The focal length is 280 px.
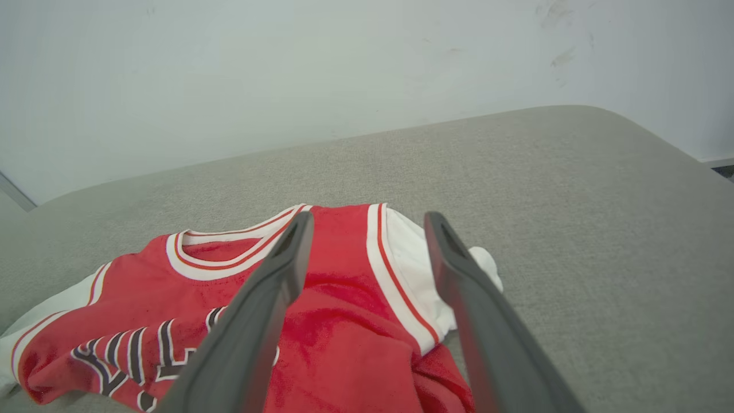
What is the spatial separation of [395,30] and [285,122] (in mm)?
293

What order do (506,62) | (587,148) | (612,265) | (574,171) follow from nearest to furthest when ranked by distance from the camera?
(612,265) → (574,171) → (587,148) → (506,62)

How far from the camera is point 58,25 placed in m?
0.510

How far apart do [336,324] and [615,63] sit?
70.7cm

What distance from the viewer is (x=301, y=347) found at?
0.563 ft

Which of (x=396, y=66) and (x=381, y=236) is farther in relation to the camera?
(x=396, y=66)

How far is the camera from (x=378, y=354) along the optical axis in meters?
0.144

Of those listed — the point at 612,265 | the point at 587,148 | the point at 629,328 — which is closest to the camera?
the point at 629,328

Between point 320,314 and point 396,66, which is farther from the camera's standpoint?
point 396,66

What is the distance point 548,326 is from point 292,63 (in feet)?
1.891

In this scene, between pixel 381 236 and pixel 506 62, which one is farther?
pixel 506 62

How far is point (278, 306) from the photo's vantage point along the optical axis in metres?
0.075

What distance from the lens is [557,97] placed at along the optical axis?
1.859 feet

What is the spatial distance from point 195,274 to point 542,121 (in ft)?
1.507

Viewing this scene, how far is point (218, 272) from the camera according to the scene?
24.9 centimetres

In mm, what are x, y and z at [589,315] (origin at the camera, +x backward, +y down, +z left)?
(-177, 74, -147)

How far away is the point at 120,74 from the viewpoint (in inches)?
22.32

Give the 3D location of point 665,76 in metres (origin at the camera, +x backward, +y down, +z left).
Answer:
(-0.530, -0.256, -0.609)

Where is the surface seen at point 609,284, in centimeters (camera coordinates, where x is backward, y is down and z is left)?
(-18.9, 5.7, -17.1)

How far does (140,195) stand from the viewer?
0.431m

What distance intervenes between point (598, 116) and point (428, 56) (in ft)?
0.990

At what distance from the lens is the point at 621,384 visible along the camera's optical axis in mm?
148

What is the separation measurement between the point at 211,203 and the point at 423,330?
307 millimetres
